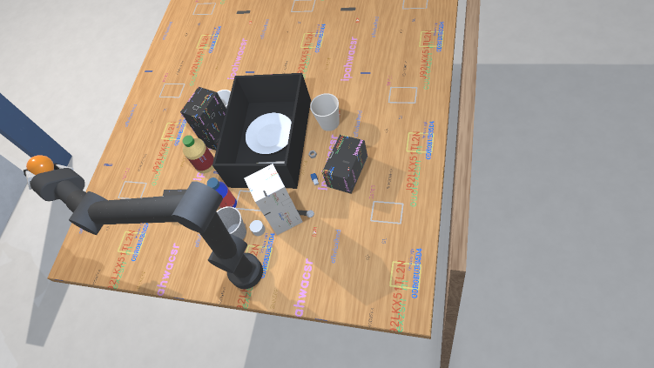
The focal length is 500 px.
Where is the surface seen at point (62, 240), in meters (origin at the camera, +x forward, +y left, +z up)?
(2.162, 1.171, -0.250)

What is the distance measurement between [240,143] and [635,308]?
135.0 cm

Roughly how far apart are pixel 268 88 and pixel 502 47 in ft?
4.188

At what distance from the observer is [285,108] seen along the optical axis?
1485 mm

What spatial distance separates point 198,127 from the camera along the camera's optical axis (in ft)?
4.474

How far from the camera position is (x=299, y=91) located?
1.354 m

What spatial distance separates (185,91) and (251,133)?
32.0cm

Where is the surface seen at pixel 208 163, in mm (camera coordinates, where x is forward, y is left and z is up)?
(1399, 335, 59)

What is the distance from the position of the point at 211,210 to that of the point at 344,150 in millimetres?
493

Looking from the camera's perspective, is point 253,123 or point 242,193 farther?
point 253,123

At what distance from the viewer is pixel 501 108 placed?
2095 mm

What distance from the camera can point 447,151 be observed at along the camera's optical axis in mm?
2040

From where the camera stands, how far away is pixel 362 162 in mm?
1325

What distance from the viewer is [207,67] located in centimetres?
163.3

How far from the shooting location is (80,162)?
236.6 cm

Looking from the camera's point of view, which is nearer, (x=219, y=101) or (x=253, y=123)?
(x=219, y=101)

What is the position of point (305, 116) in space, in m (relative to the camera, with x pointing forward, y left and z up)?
(1.422, 0.063, 0.193)

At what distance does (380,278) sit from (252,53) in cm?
86.9

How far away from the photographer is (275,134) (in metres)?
1.439

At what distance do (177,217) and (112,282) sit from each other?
567 mm
